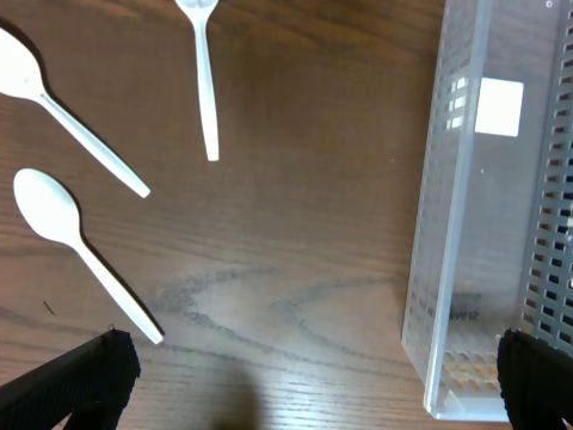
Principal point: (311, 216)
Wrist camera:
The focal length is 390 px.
In cm, what are the coordinates of the slim white handle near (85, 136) in a camera-aligned frame (x right, y up, z backward) whose origin is the gripper's fingertip point?
(-17.2, 9.4, -19.8)

